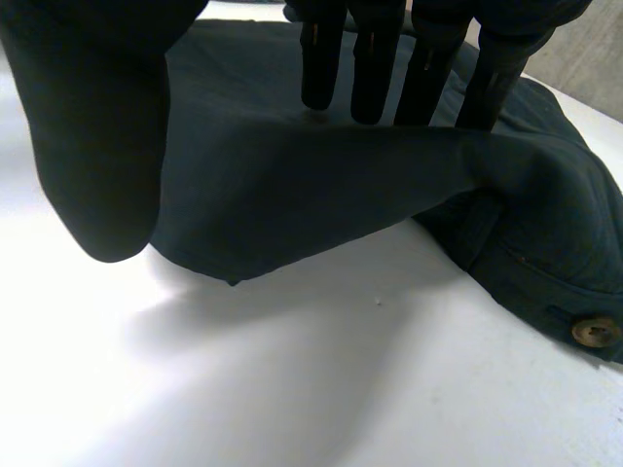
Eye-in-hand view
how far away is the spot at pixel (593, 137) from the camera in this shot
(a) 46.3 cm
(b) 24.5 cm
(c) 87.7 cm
a
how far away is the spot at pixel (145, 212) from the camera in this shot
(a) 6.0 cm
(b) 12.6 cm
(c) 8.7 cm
c
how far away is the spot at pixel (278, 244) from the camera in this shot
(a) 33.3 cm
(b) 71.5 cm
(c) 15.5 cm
c
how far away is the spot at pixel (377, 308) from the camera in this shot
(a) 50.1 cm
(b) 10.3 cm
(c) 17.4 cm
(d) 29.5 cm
c
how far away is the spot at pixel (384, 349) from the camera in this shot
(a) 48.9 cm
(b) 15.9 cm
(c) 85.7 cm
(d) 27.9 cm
b
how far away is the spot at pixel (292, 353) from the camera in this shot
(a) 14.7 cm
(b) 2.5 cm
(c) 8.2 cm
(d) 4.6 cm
a
